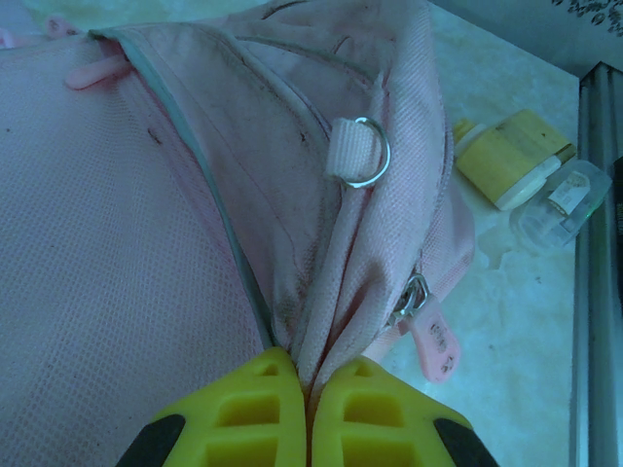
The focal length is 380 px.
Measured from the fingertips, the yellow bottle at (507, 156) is 280 millimeters away.
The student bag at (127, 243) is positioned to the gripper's left.
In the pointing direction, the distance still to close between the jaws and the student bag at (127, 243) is 90 millimeters.
